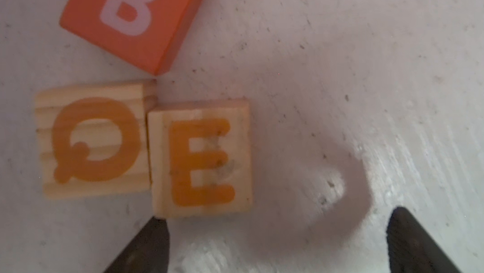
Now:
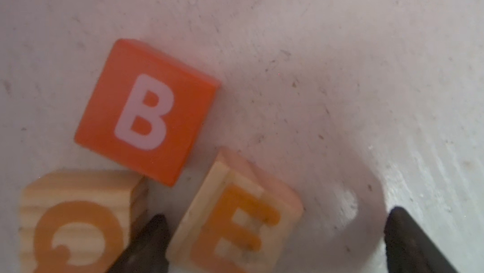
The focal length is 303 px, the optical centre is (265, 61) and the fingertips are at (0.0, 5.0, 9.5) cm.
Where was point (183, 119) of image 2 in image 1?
[168, 8]
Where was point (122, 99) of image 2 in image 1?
out of view
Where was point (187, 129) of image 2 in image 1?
[171, 18]
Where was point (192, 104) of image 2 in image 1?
out of view
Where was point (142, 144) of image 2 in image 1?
[128, 30]
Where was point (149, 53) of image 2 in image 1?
out of view
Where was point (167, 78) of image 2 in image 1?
out of view
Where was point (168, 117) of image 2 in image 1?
[153, 5]
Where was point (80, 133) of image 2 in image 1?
[65, 18]
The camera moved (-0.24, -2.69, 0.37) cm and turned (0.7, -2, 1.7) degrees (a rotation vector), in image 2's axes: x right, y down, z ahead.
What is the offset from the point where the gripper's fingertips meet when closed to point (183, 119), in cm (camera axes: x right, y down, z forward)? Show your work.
In image 1: (168, 8)
Lens distortion: small
With the camera's turn undone = (168, 8) rotated by (-0.7, 2, -1.7) degrees = (178, 15)
Shift in y = 15 - 119 = -104 px
Pixels from centre = 15 - 61 = -46 px
Depth = (focal length * move down - pixels from centre * move ahead) / shift = (303 * (-2.69) - (-46) * 0.37) / (-104) = (-815.07 - (-17.02)) / (-104) = -798.05 / (-104) = 7.7 cm
Right of the camera = (x - centre x) * depth / focal length = (183 - 265) * 7.7 / 303 = -2.1 cm
Down from the camera = (y - centre y) * depth / focal length = (119 - 61) * 7.7 / 303 = 1.5 cm
From the fingertips = (right, down, depth) - fingertips = (-2.1, 1.5, 7.7) - (0.0, 5.0, 9.5) = (-2.1, -3.5, -1.8) cm
Between the fingers? no
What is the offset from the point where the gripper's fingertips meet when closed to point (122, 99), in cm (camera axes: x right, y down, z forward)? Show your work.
In image 1: out of view, so can't triangulate
Estimated depth: about 8.3 cm
Right of the camera = (x - centre x) * depth / focal length = (122 - 265) * 8.3 / 303 = -3.9 cm
Down from the camera = (y - centre y) * depth / focal length = (99 - 61) * 8.3 / 303 = 1.0 cm
From the fingertips = (right, down, depth) - fingertips = (-3.9, 1.0, 8.3) - (0.0, 5.0, 9.5) = (-3.9, -4.0, -1.2) cm
Between the fingers? no
